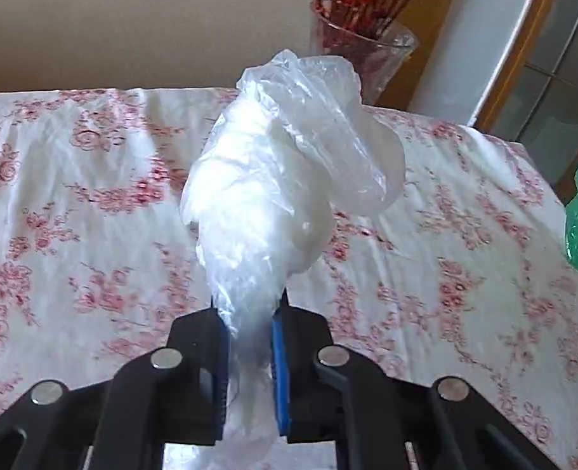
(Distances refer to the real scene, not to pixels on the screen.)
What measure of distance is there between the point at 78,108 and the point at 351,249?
0.664 ft

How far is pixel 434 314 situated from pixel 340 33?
0.311m

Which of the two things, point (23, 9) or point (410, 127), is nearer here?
point (410, 127)

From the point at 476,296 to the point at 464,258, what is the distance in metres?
0.030

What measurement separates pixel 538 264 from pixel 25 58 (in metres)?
0.889

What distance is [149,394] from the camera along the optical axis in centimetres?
6.8

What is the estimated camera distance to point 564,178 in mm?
1484

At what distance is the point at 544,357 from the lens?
0.690ft

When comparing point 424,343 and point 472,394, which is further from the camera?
point 424,343

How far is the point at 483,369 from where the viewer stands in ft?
0.645

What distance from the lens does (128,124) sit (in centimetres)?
23.0

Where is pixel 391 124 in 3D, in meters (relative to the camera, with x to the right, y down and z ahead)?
(0.084, -0.086, 0.298)

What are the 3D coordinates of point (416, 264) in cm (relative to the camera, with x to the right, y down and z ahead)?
(7.9, 2.0, 23.4)

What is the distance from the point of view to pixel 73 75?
0.655 m

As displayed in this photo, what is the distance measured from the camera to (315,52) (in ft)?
1.382

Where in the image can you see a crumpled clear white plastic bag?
(277,193)

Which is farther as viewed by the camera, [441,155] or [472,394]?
[441,155]

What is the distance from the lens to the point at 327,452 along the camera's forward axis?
6.02 inches
